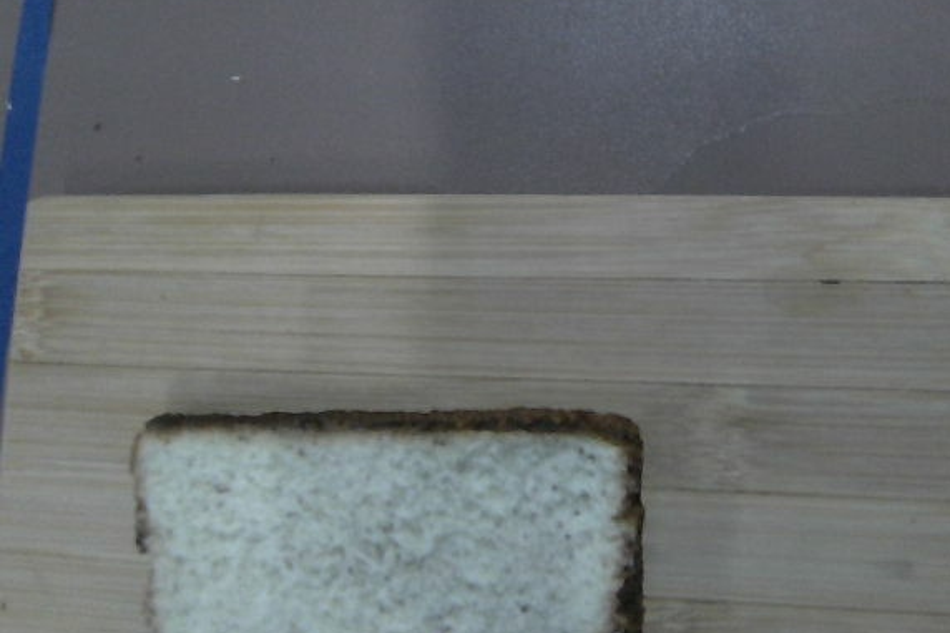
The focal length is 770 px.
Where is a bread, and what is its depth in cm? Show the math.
Position in the image: (352, 554)
Edge pixels: (146, 552), (640, 552)
Apparent size = 640 - 146 = 494 px
Physical size: about 10.3 cm
Distance from the camera = focal length * physical size / apparent size = 770 * 10.3 / 494 = 16.1 cm
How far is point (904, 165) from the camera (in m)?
0.18
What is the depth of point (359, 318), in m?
0.18
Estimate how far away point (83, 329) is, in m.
0.19
